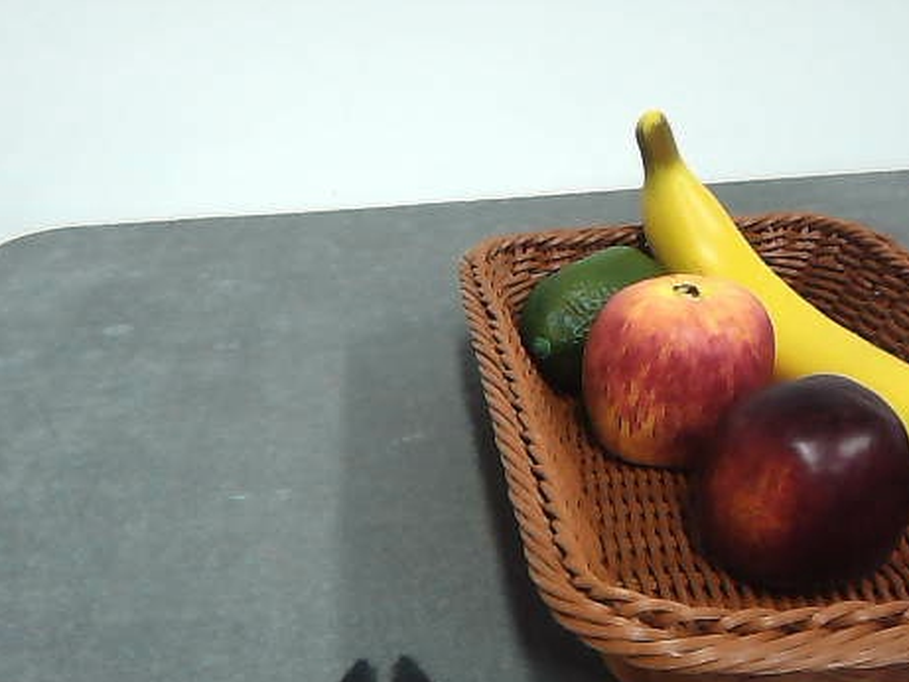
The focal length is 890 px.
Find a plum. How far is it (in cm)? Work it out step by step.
Location: (807, 483)
Edge pixels: (749, 582), (864, 387)
Size in pixels = √((864 - 749)² + (582 - 387)²) = 226 px
Actual size ≈ 6.8 cm
Depth = focal length · actual size / size in pixels = 890 · 6.8 / 226 = 26.8 cm
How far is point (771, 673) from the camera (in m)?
0.20
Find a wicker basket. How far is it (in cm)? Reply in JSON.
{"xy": [669, 627], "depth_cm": 21.0}
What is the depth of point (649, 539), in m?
0.32
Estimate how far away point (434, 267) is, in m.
0.59
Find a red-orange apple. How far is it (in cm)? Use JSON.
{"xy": [677, 365], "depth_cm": 31.7}
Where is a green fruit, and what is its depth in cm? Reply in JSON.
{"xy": [580, 302], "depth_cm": 38.3}
